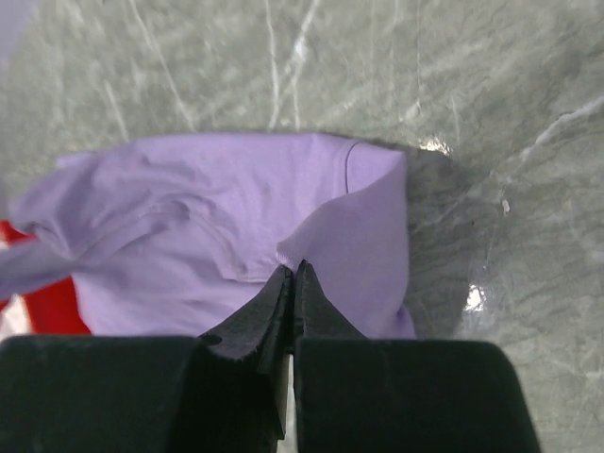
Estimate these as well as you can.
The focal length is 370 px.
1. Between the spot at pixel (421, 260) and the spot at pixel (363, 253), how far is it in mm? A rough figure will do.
Close to 72mm.
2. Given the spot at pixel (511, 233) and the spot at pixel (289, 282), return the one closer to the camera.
The spot at pixel (289, 282) is closer to the camera.
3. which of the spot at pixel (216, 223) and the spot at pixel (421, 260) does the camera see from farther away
My answer is the spot at pixel (216, 223).
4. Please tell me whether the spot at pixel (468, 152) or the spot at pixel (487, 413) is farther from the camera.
the spot at pixel (468, 152)
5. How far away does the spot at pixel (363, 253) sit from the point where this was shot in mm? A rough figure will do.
I'd say 203mm.
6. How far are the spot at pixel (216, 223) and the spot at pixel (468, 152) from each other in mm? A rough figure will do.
About 228mm, straight-line.
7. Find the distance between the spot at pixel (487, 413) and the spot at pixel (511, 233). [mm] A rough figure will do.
Around 220mm, point to point.
